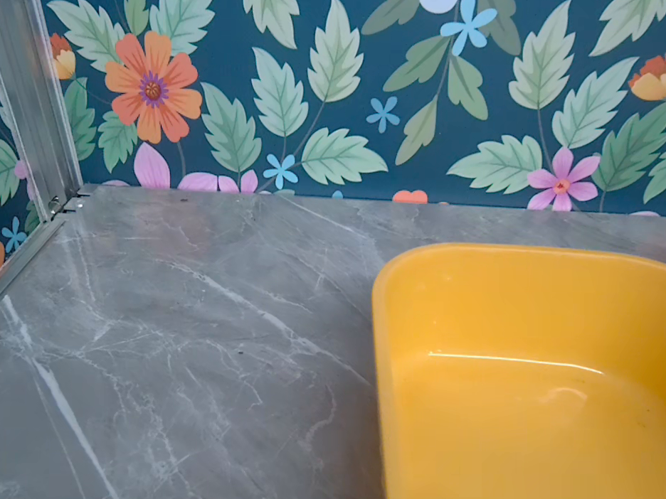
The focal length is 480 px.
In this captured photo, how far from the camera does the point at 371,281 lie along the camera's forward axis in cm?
33.0

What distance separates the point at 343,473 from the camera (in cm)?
20.6

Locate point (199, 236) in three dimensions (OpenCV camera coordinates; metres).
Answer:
(-0.107, -0.008, 0.368)

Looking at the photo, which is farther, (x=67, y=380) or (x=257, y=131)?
(x=257, y=131)

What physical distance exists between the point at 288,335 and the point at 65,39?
33.0cm

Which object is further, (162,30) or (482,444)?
(162,30)

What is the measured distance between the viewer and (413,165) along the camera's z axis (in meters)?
0.459

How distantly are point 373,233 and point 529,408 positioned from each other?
18.0 cm

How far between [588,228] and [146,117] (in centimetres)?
39.3

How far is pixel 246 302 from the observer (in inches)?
11.97

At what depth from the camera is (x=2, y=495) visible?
0.182 m

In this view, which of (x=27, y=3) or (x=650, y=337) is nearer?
(x=650, y=337)

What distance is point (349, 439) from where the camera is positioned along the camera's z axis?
22.2 centimetres

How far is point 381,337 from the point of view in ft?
0.608

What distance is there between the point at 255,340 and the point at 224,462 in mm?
81

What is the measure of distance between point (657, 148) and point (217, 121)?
1.235 feet

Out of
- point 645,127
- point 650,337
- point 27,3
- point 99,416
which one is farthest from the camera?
point 645,127

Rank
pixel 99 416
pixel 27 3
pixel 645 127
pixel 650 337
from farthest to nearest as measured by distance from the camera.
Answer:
1. pixel 645 127
2. pixel 27 3
3. pixel 650 337
4. pixel 99 416

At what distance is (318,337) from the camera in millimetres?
281

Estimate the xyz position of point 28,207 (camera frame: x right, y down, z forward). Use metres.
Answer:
(-0.287, -0.037, 0.424)

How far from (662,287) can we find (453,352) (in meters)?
0.097

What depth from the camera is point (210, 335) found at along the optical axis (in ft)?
0.905

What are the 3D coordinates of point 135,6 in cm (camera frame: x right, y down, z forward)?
(-16.6, -18.5, 40.3)
